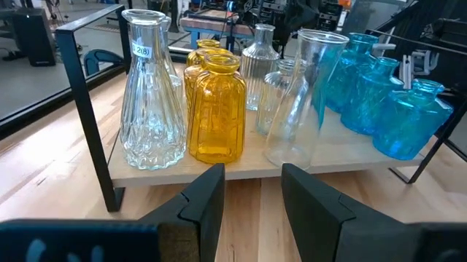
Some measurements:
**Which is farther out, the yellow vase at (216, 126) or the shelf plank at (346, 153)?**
the shelf plank

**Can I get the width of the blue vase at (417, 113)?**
2.8 inches

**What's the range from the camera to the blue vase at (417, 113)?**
11.2 inches

